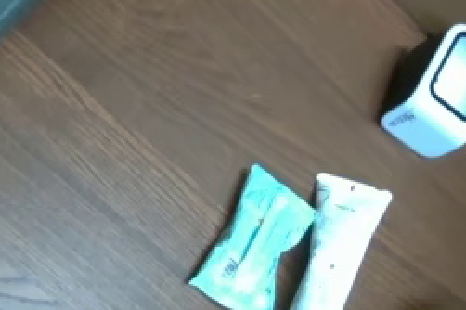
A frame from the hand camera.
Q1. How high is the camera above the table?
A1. 19.2 in.

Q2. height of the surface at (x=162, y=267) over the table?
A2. 0.0 in.

